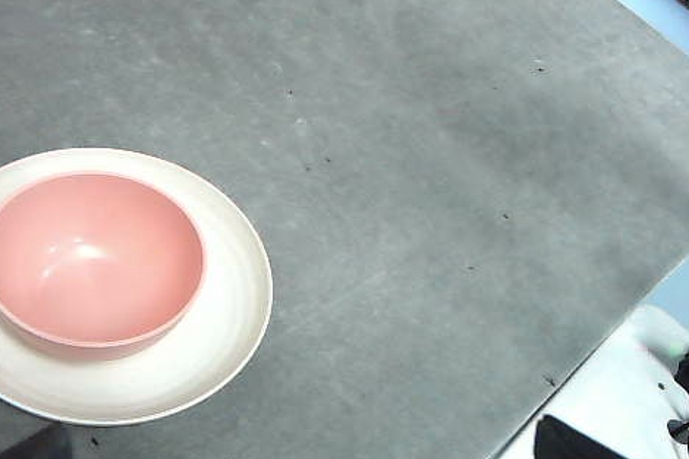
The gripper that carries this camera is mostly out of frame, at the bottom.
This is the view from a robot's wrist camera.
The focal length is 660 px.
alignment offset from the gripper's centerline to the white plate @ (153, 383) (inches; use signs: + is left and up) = +3.6, -5.0
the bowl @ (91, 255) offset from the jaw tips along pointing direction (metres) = 0.304
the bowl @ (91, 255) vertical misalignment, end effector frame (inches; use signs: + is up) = -2.6
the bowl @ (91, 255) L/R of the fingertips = left
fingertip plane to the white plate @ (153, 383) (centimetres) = 24.4
